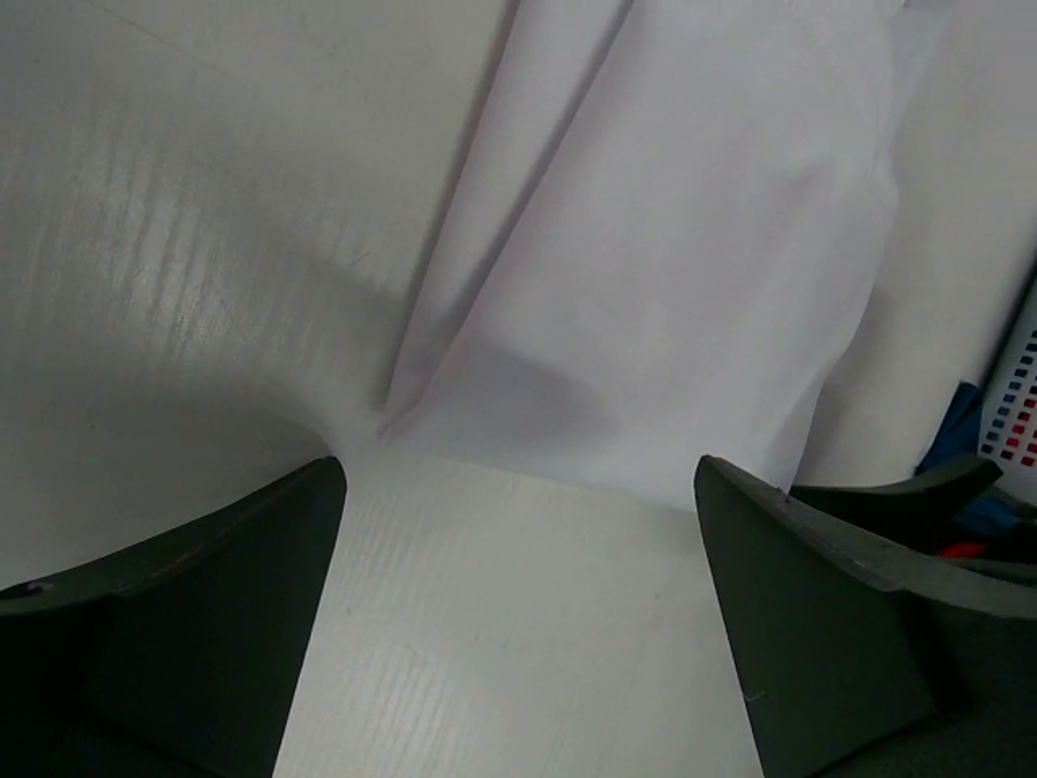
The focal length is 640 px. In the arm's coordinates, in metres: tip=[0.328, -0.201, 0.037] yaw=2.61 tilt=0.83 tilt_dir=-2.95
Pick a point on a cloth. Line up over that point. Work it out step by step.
Cloth: pixel (642, 300)
Where the gripper would land: (445, 431)
Error right in the image ≈ 0.074 m
Error up in the image ≈ 0.025 m
Image right, in the arm's axes = (cos(yaw), sin(yaw)) = (cos(2.61), sin(2.61)) = (-0.862, 0.507)
Image up, in the arm's axes = (-sin(yaw), cos(yaw)) = (-0.507, -0.862)
Move = error right * image right + error up * image up = 0.074 * (-0.862, 0.507) + 0.025 * (-0.507, -0.862) = (-0.076, 0.016) m
Goal = tip + move = (0.328, -0.201) + (-0.076, 0.016) = (0.252, -0.185) m
Length of the move = sqrt((-0.076)^2 + 0.016^2) = 0.078 m
Lined up to begin with (within 0.02 m)? 0.078 >= 0.02, so no
